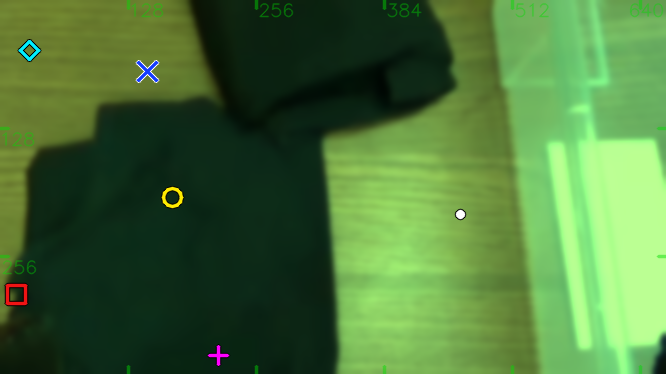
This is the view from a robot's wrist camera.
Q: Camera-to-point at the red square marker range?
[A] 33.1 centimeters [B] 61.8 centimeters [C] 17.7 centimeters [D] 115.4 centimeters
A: A
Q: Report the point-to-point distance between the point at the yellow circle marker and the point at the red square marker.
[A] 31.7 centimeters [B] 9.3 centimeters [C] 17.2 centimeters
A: B
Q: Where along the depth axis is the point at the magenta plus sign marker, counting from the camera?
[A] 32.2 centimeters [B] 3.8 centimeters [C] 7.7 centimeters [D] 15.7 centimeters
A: A
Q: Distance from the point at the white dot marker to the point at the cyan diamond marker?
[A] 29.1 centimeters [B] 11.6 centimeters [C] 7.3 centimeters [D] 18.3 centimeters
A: A
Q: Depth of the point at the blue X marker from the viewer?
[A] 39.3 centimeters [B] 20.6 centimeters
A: A
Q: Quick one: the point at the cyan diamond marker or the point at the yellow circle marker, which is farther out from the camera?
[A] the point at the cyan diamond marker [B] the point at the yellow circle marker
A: A
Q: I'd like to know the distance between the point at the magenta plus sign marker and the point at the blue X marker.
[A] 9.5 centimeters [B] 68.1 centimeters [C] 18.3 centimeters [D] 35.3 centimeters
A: C
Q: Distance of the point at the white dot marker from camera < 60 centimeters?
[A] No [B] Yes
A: B
